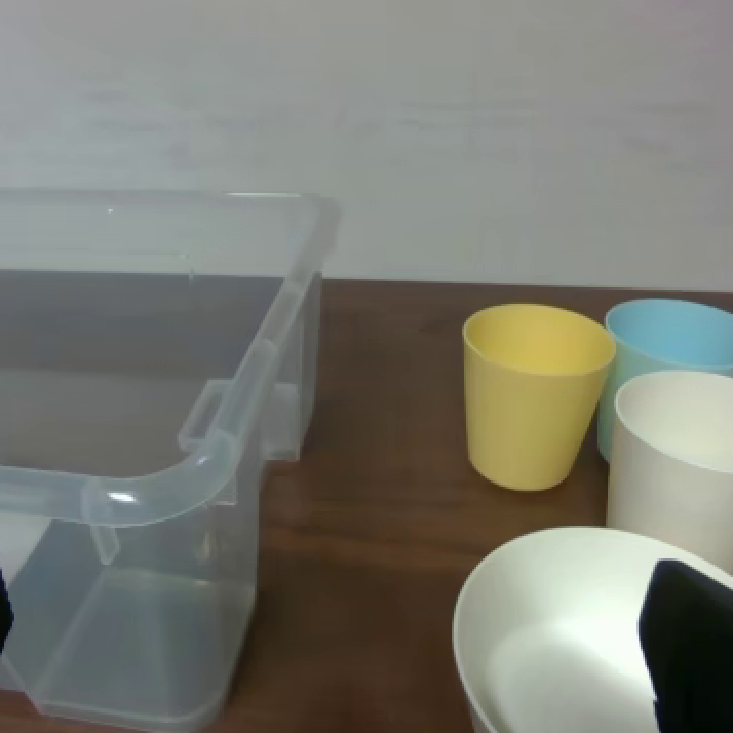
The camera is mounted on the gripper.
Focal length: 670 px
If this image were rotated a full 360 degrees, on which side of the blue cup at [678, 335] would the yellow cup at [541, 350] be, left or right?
Left.
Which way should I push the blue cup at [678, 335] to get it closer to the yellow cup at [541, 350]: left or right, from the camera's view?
Left.
